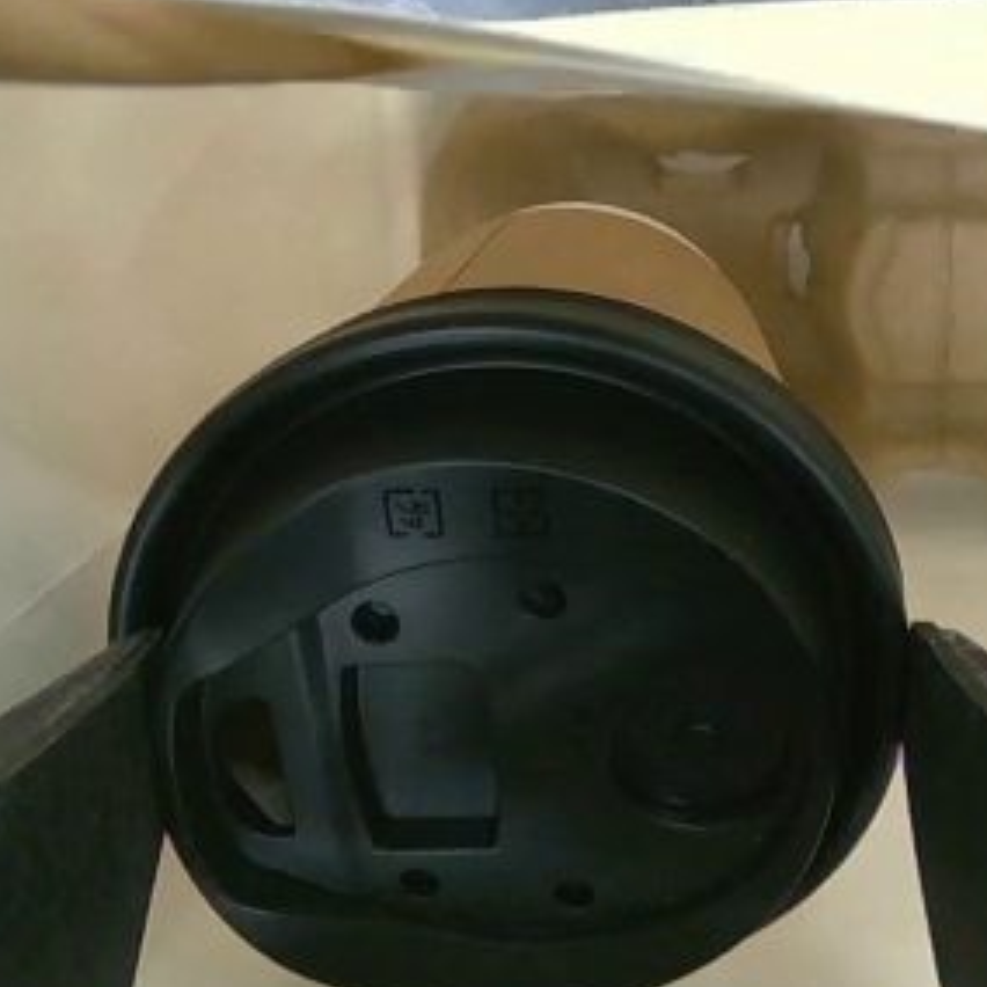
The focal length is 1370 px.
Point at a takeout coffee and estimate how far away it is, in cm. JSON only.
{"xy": [505, 655], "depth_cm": 13.0}
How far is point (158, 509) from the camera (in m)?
0.137
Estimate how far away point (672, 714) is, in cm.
13.1
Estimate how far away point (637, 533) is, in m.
0.122
